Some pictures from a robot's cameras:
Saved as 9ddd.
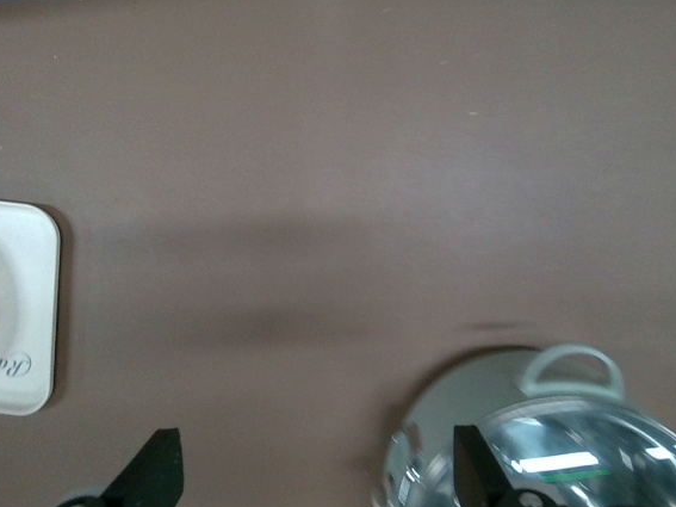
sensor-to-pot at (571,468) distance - 40.4 centimeters
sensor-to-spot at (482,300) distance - 45.3 centimeters
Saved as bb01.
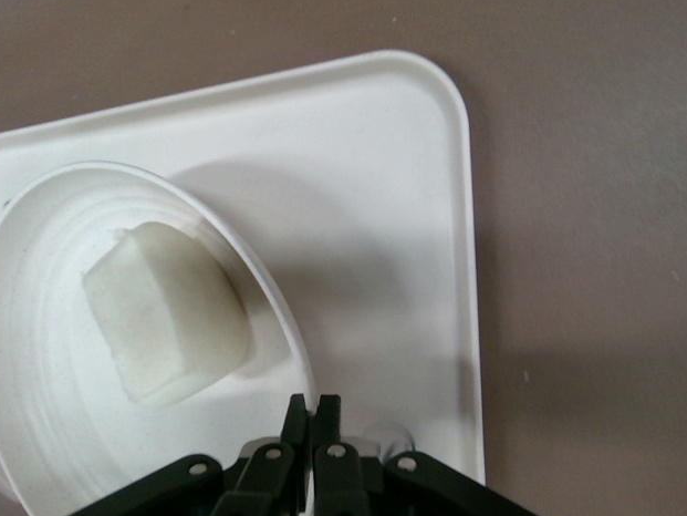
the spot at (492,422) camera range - 18.3 centimeters
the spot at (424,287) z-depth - 18.2 centimeters
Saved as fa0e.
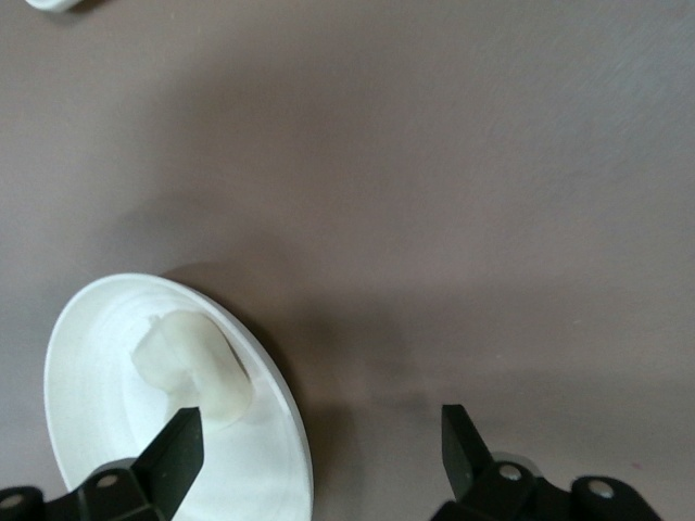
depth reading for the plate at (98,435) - 24.7 centimeters
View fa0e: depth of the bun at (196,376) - 20.5 centimeters
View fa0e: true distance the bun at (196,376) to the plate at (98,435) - 9.7 centimeters
